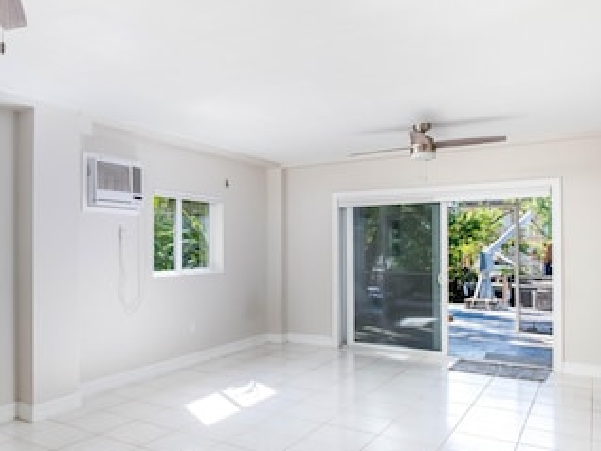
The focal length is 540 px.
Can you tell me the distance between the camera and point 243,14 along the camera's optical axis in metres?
2.64

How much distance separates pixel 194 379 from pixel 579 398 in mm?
3437

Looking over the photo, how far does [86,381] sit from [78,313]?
0.67 meters

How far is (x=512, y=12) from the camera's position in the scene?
2924 millimetres

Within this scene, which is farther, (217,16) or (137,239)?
(137,239)

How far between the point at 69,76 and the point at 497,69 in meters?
2.77

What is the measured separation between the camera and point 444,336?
692 cm

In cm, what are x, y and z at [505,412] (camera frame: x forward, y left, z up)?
(480, -160, -154)

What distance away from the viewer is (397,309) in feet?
23.8

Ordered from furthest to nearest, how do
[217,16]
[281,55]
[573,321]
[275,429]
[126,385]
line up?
[573,321]
[126,385]
[275,429]
[281,55]
[217,16]

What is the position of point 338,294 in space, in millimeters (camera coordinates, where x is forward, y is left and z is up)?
(7309, -429, -921)

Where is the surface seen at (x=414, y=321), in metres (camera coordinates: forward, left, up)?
(7.12, -1.33, -1.21)

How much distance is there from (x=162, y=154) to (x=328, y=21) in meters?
3.19

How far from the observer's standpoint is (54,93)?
12.2 ft

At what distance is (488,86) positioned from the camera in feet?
13.8

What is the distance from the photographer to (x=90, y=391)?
14.9 feet

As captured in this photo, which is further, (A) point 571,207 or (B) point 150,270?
(A) point 571,207

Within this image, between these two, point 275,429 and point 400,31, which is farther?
point 275,429

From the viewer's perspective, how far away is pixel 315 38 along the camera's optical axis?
9.99ft

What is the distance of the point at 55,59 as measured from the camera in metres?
3.05

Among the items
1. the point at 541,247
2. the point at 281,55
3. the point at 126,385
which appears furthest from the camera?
the point at 541,247

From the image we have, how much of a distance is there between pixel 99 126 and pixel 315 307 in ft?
12.9

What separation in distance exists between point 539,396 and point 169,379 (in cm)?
338
